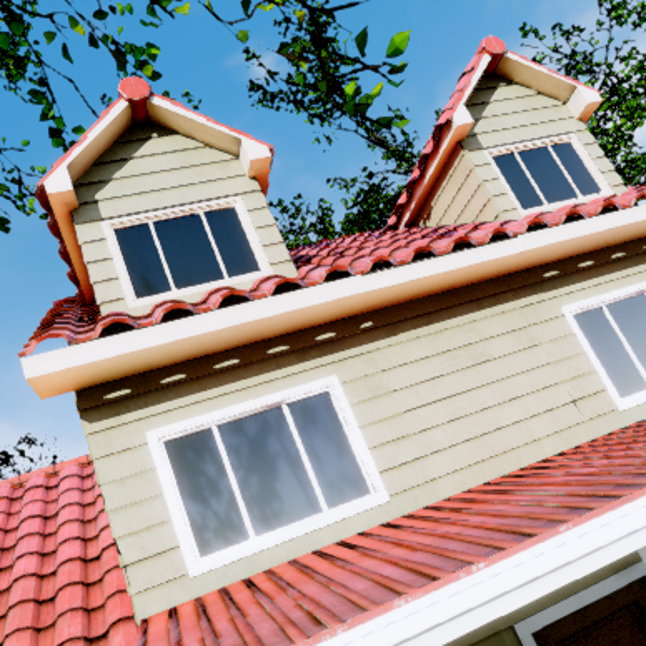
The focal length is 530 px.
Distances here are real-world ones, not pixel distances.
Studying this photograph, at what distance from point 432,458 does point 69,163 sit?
488 cm

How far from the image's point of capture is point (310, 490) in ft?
16.3

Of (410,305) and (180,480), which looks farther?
(410,305)

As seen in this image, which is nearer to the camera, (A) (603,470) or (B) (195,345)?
(A) (603,470)

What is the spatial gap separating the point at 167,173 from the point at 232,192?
763 millimetres

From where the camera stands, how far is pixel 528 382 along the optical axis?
6.04m

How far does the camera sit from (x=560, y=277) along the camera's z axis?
6.91 m

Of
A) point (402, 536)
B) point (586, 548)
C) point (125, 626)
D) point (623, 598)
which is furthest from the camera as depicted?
point (623, 598)

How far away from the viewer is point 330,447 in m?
5.23

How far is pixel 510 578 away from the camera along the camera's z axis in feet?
9.55

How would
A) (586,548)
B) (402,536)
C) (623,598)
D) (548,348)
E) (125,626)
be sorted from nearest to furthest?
(586,548) < (402,536) < (125,626) < (623,598) < (548,348)

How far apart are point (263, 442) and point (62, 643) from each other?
2757 mm

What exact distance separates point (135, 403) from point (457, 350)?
349 cm

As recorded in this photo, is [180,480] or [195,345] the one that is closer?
[180,480]

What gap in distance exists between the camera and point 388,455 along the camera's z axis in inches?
207

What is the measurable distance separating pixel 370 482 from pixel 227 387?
5.60ft

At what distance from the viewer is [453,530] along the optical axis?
388 cm

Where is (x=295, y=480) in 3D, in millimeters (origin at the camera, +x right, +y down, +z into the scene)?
(-271, 1536, 4986)

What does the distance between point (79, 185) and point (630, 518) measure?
6.01 metres

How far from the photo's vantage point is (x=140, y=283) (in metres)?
5.66

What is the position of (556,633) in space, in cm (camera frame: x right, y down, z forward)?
(223, 297, 479)

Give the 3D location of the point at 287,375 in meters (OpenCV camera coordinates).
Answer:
(-0.38, 0.56, 5.45)

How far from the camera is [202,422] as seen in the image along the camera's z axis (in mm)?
5026
